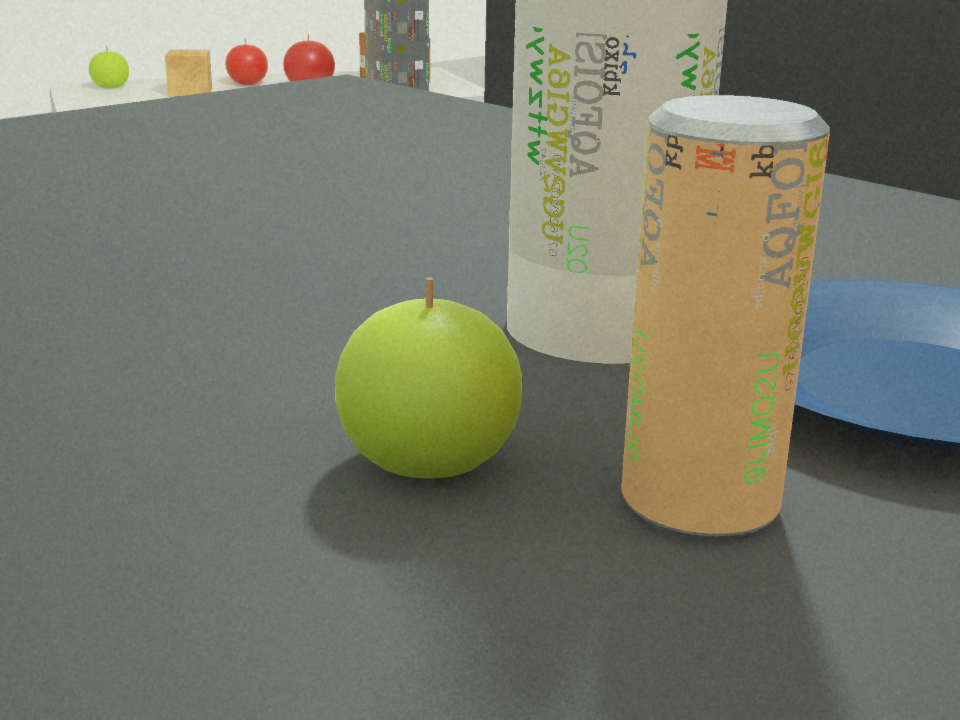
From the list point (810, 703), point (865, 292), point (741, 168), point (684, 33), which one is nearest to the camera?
point (810, 703)

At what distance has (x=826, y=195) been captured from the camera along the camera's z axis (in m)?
0.800

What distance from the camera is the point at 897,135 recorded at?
1031 mm

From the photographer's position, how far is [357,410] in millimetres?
401

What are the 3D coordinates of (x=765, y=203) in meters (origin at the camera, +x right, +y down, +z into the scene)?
(0.081, -0.044, 0.343)

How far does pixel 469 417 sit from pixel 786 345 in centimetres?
10.3

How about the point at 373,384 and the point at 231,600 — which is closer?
the point at 231,600

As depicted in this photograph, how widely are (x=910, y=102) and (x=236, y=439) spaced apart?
0.763 metres

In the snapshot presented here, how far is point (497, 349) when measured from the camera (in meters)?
0.405

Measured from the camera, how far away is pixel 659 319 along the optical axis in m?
0.368

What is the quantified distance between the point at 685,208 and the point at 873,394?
181mm

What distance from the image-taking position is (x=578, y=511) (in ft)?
1.330

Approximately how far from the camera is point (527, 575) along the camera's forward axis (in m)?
0.369

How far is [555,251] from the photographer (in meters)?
0.514

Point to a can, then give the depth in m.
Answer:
(720, 310), 0.356 m

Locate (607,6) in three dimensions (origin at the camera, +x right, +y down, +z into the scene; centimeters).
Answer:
(4.9, -13.7, 46.9)

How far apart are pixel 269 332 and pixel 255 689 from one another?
25.8cm

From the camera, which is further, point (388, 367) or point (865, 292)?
point (865, 292)
